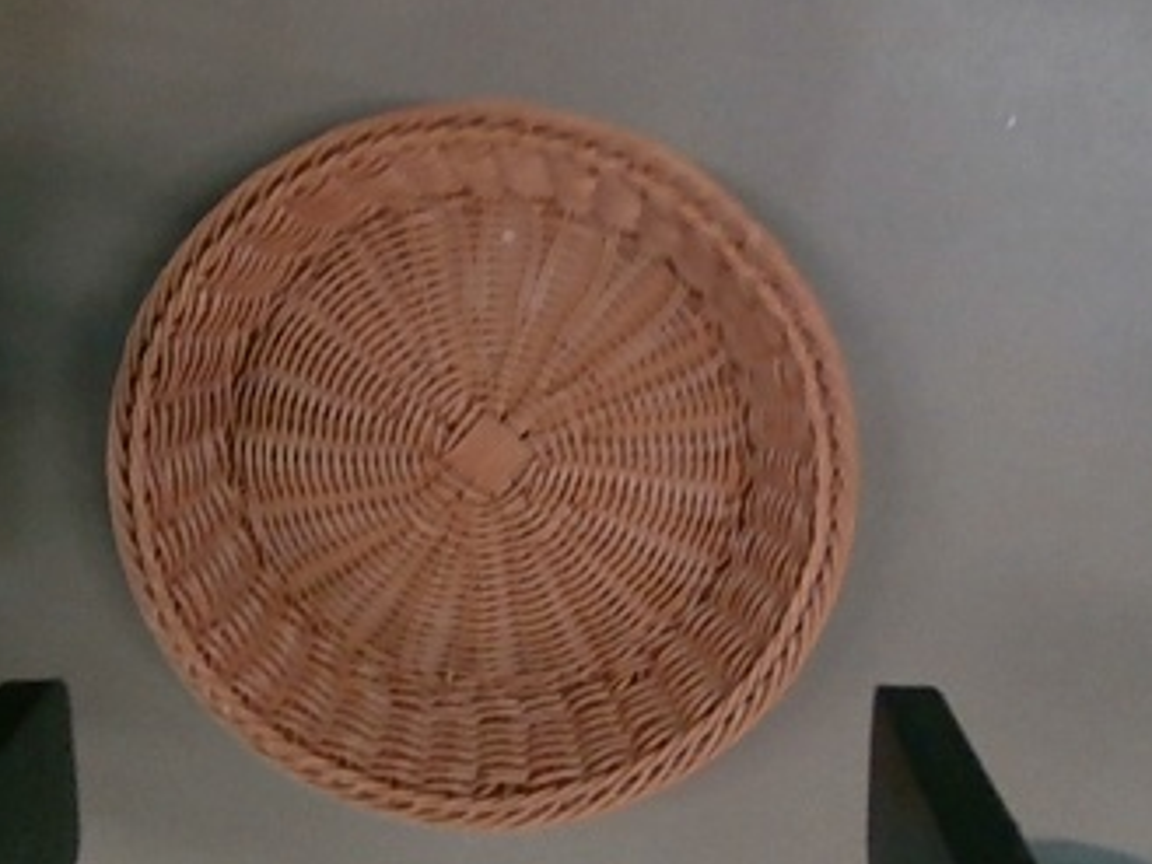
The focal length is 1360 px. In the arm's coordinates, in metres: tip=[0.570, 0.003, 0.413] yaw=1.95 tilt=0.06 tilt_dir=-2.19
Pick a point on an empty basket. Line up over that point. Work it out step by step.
Empty basket: pixel (477, 456)
Where the gripper would land: (581, 286)
Offset right in the image ~ -0.045 m
Offset up in the image ~ -0.072 m
Image right, in the arm's axes = (cos(yaw), sin(yaw)) = (cos(1.95), sin(1.95)) = (-0.370, 0.929)
Image up, in the arm's axes = (-sin(yaw), cos(yaw)) = (-0.929, -0.370)
Move = offset right * image right + offset up * image up = -0.045 * (-0.370, 0.929) + (-0.072) * (-0.929, -0.370) = (0.084, -0.015) m
Goal = tip + move = (0.570, 0.003) + (0.084, -0.015) = (0.654, -0.012) m
Length of the move = sqrt(0.084**2 + (-0.015)**2) = 0.085 m
Lined up to begin with (within 0.02 m)? 0.085 >= 0.02, so no
